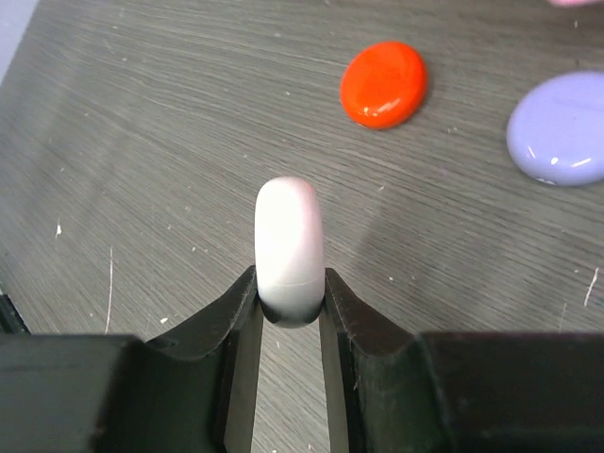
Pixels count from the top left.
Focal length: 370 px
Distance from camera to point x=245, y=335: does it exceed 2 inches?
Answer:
Yes
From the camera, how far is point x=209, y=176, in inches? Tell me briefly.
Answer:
From where the picture was taken, point x=209, y=176 is about 11.1 inches away.
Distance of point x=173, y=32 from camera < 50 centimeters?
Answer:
Yes
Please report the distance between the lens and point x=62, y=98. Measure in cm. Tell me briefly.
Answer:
The camera is separated from point x=62, y=98 by 43.1 centimeters.
